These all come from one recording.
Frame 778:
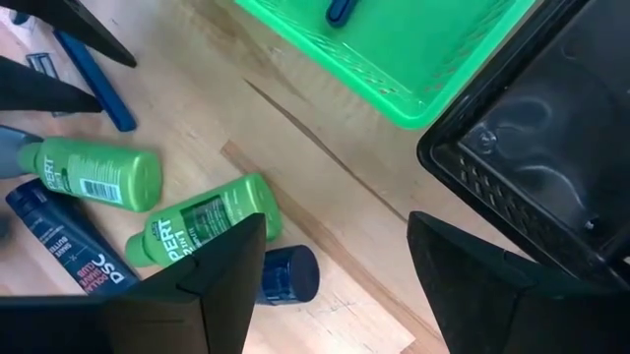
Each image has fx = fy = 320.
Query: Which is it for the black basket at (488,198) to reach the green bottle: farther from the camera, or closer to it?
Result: Farther
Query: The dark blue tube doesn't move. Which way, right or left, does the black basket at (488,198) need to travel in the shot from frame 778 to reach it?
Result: Left
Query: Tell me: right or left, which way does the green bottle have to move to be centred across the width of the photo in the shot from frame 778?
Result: Right
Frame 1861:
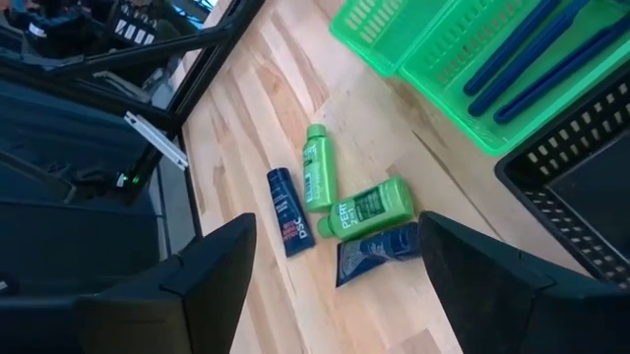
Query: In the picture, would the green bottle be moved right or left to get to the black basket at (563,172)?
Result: Right
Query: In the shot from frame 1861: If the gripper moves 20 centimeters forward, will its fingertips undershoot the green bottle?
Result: No
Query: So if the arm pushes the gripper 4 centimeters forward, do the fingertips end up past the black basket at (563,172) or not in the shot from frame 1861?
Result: No
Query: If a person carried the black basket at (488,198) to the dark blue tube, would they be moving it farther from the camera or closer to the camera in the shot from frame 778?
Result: Farther
